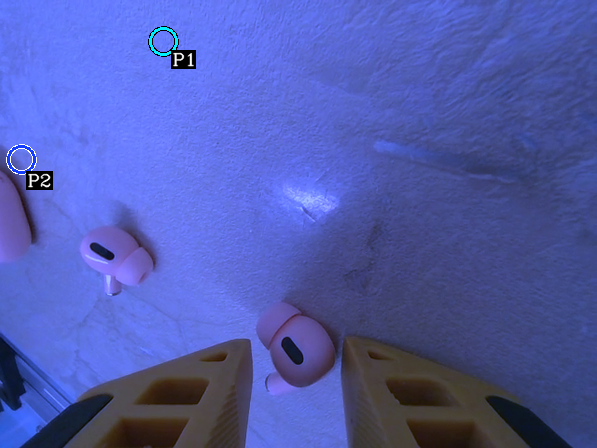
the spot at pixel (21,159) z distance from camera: 6 in
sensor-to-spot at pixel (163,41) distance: 3 in
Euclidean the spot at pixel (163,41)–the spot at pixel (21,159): 4 in
